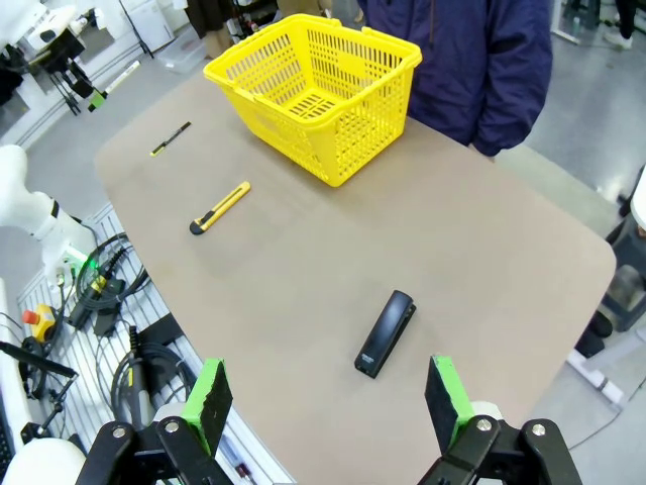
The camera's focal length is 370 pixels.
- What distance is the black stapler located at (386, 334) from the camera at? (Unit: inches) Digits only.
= 18.0
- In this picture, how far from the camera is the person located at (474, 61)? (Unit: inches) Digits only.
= 24.8
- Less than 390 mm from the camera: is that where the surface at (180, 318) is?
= no
